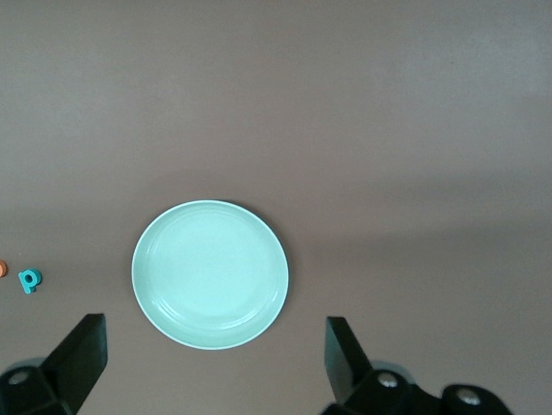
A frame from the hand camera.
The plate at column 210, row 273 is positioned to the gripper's left.
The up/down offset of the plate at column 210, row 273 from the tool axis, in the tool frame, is 4 inches down.
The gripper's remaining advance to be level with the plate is 13 inches.
